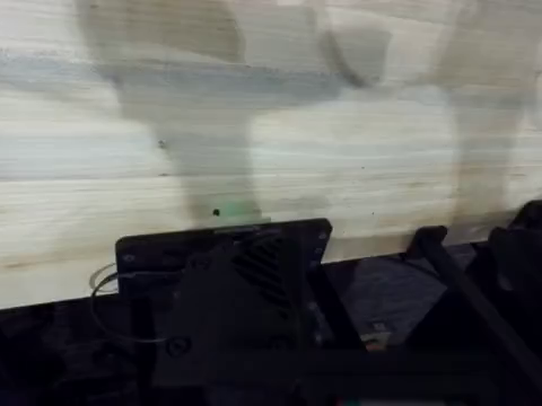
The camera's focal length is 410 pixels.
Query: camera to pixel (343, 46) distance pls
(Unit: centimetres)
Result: 29.9
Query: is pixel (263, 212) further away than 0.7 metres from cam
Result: No.
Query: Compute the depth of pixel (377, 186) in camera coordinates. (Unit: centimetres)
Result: 40.9
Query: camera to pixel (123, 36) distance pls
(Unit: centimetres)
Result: 25.4
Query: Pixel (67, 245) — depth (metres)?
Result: 0.341
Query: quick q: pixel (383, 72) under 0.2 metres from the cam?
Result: No.
